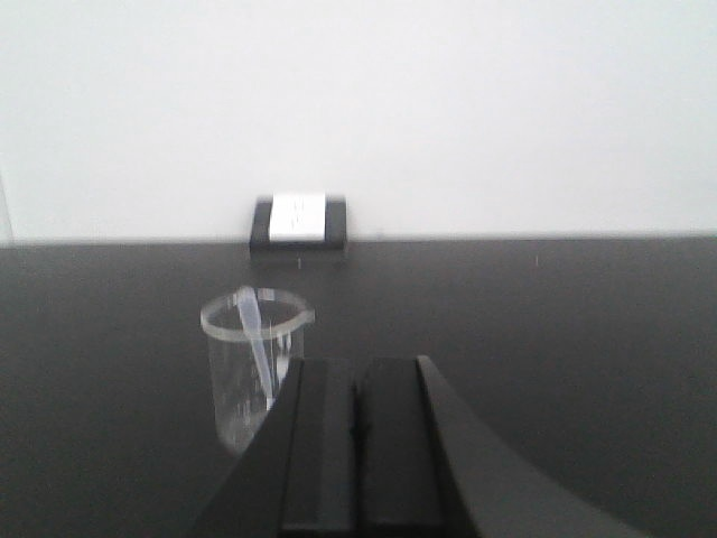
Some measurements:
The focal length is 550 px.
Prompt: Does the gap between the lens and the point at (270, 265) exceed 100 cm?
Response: no

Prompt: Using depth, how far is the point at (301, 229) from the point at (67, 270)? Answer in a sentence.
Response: The estimated distance from the point at (67, 270) to the point at (301, 229) is 34.4 cm.

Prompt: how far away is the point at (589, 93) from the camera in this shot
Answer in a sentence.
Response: The distance from the camera to the point at (589, 93) is 85.0 cm.

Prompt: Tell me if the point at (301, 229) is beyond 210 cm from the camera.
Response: no

